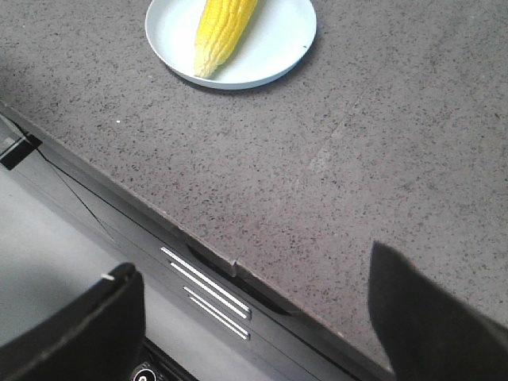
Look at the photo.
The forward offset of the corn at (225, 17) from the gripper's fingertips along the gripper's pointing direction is 32.8 cm.
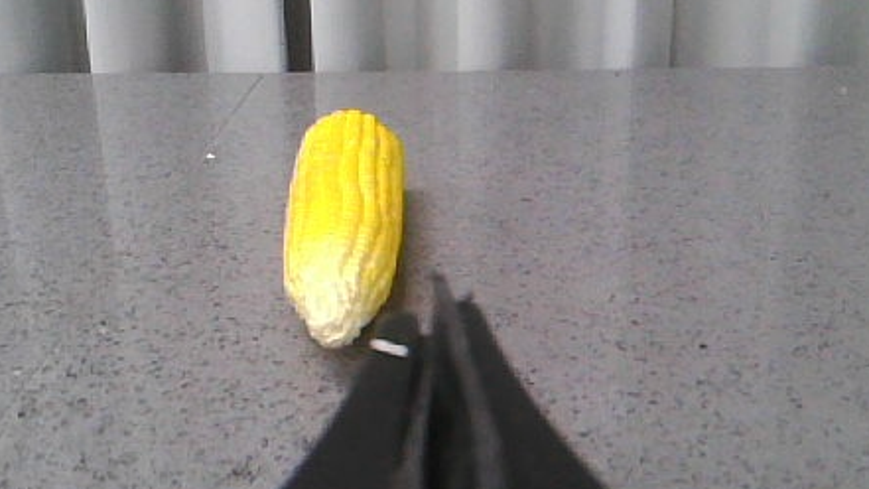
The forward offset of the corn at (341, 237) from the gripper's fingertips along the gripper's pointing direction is 21.6 cm.
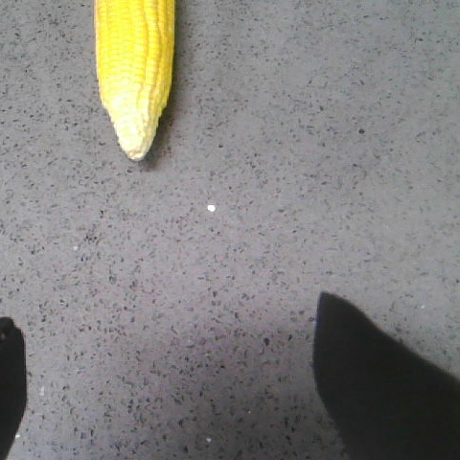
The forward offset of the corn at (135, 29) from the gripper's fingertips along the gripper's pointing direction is 18.5 cm.
